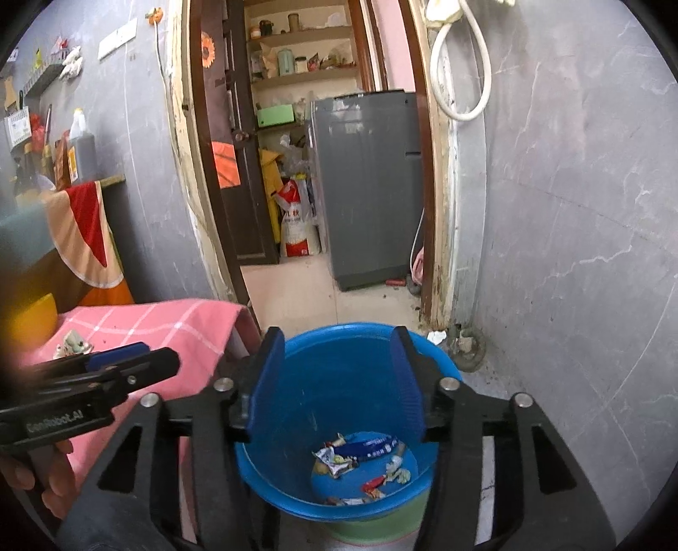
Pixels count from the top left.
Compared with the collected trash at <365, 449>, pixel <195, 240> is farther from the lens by 0.276 meters.
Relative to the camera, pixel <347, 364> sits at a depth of 0.374 meters.
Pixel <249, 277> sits 1.480 meters from the camera.
